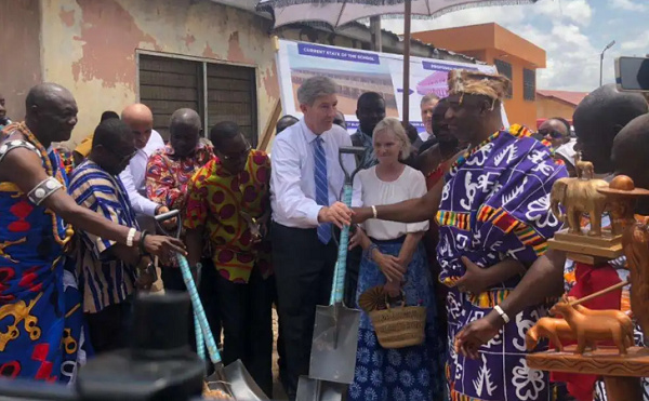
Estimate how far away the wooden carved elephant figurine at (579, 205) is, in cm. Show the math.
Edges: (550, 203), (607, 203)
Real size ≈ 12.6 cm
Size in the image = 607 − 550 = 57 px
Focal length ≈ 630 px
Distance = focal length × real size ÷ size in the image = 630 × 12.6 ÷ 57 = 139.3 cm
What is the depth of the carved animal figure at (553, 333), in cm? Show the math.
Edges: (525, 336), (574, 336)
Real size ≈ 10.0 cm
Size in the image = 574 − 525 = 49 px
Distance = focal length × real size ÷ size in the image = 630 × 10.0 ÷ 49 = 128.6 cm
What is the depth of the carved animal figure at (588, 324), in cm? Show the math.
Edges: (554, 312), (632, 325)
Real size ≈ 15.4 cm
Size in the image = √((632 − 554)² + (325 − 312)²) = 79 px
Distance = focal length × real size ÷ size in the image = 630 × 15.4 ÷ 79 = 122.8 cm
